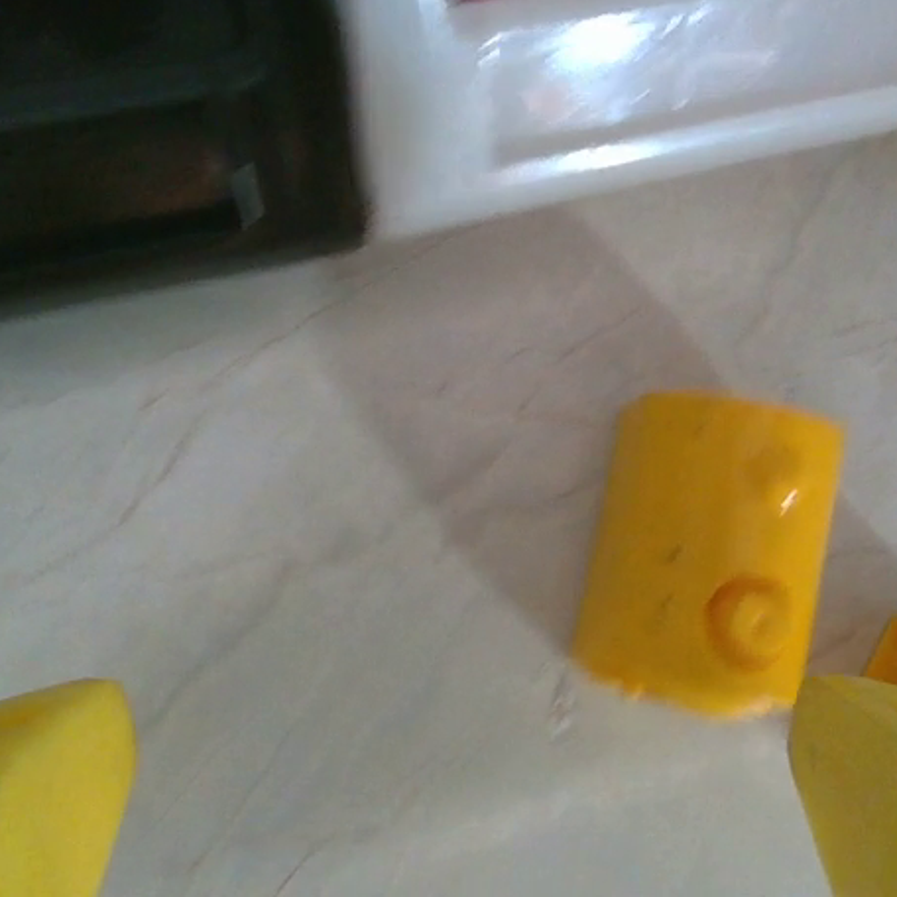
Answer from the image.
How far off is the loose yellow lego at pixel 713,553 from the hand's fingertips? Report lengths in inches. Reply in plain English.
The distance separating the loose yellow lego at pixel 713,553 from the fingertips is 2 inches.

